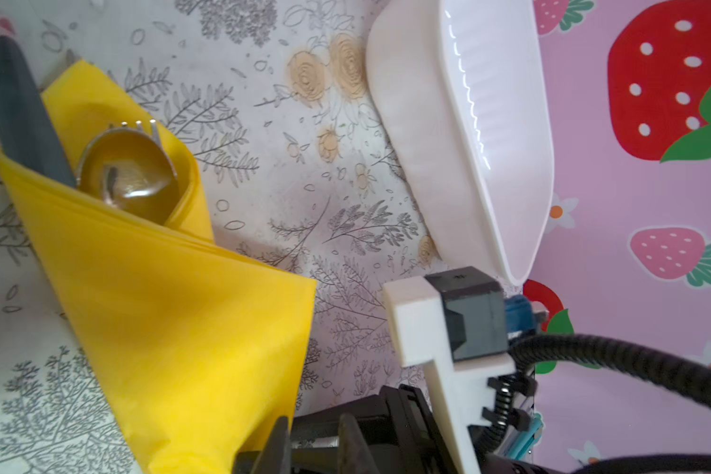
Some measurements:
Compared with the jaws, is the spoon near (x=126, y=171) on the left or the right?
left

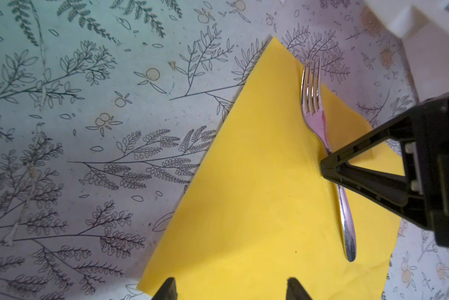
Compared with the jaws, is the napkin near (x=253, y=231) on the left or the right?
right

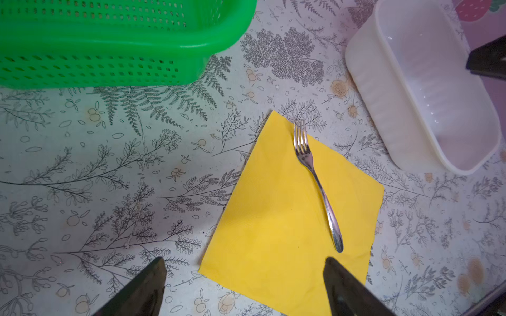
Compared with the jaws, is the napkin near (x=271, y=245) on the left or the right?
right

